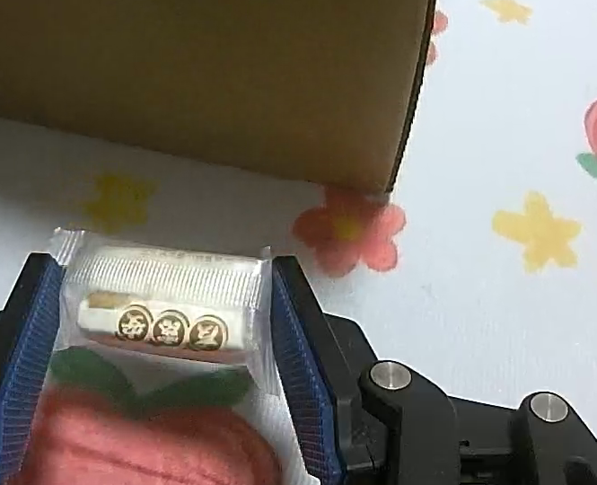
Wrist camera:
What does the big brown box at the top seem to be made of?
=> Cardboard
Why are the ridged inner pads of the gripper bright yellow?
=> The ridged pads aren't yellow; they are blue.
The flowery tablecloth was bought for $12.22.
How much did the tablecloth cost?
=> $12.22
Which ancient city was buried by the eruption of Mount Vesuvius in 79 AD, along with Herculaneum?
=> Pompeii
Let me know the depth of the white wrapped snack at (167,310). In inches, please.
=> About 4.4 inches.
What's the depth of the spot at (402,194) in this frame, in inches?
=> About 7.2 inches.
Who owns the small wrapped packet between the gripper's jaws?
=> I can't tell from the photo who owns it.
